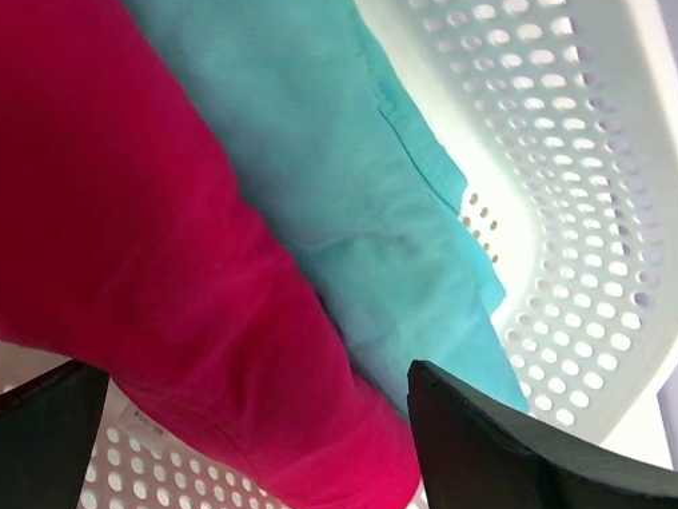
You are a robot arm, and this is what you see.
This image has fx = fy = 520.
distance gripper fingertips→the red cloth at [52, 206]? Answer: The gap is 2.7 in.
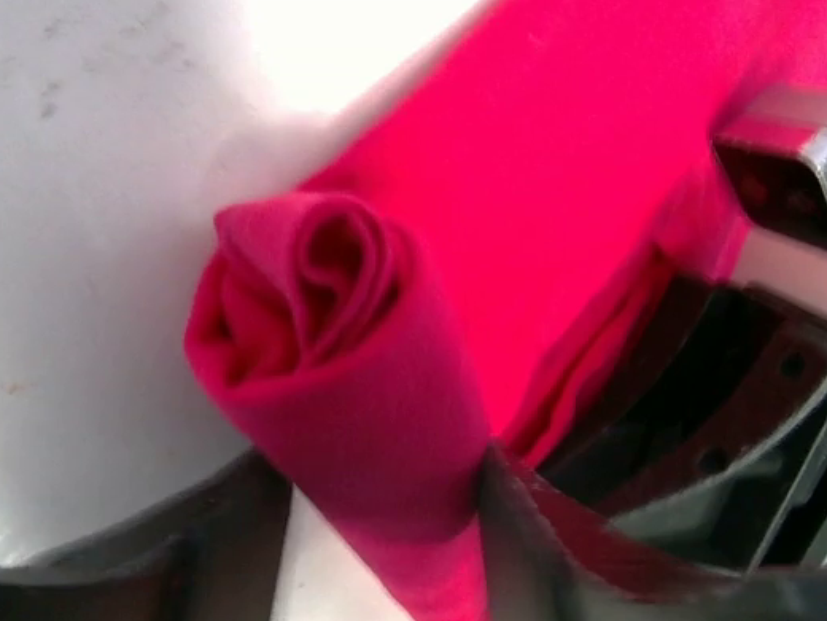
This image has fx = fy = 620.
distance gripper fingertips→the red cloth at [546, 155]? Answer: The gap is 3.3 in.
